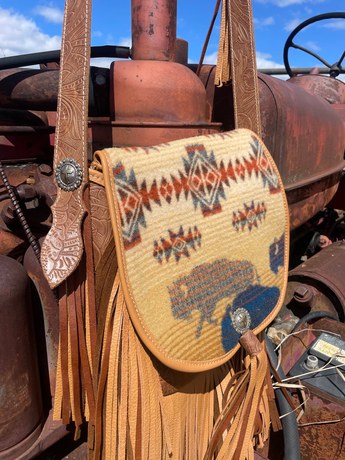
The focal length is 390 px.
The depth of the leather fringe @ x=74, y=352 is 49.0 cm.
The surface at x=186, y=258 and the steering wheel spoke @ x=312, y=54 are 150.0 cm apart.
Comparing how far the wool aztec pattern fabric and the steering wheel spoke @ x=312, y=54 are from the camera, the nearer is the wool aztec pattern fabric.
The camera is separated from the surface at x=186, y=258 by 46.5 cm.
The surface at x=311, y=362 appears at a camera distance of 75.9 cm.
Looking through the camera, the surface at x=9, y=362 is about 51.4 cm away.
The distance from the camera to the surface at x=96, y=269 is 48.3 cm.
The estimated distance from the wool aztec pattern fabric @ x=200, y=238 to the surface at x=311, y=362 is 44.2 cm.
